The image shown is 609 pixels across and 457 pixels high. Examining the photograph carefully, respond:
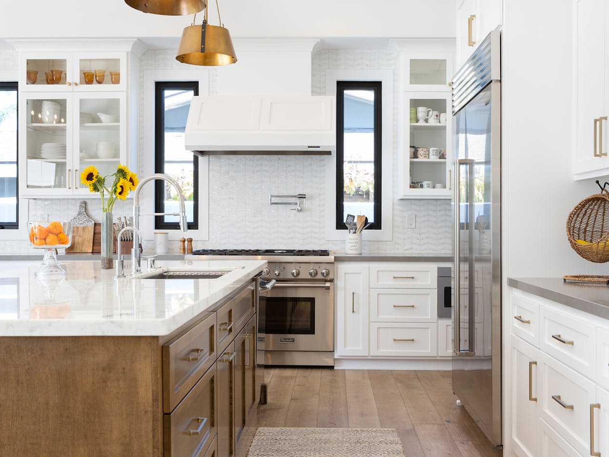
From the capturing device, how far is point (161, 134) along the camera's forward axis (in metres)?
4.58

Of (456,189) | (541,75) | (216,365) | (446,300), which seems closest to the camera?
(216,365)

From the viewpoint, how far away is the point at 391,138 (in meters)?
4.51

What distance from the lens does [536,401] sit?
219cm

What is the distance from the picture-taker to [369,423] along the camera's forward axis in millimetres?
2962

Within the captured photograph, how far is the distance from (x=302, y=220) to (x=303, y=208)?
0.10 metres

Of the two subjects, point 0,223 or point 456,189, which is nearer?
point 456,189

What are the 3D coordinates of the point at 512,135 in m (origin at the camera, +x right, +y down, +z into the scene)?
(0.95, -0.42, 2.47)

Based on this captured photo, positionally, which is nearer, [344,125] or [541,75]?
[541,75]

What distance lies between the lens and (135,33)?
4.13 metres

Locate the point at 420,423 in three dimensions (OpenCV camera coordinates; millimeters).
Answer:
(637, 1071, 2956)

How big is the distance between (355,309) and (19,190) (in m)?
2.79

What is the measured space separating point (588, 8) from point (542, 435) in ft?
5.94

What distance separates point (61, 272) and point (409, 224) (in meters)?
3.02

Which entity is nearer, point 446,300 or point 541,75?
point 541,75

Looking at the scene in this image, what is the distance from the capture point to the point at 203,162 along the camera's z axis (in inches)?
178

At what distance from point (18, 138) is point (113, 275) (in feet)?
9.66

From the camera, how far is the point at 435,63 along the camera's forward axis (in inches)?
167

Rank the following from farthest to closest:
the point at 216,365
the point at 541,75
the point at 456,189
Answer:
the point at 456,189 > the point at 541,75 > the point at 216,365

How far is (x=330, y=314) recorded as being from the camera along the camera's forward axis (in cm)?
399

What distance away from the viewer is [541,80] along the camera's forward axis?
97.8 inches

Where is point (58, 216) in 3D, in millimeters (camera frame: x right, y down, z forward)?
(-2116, -99, 4548)

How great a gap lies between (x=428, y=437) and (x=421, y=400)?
2.00 ft
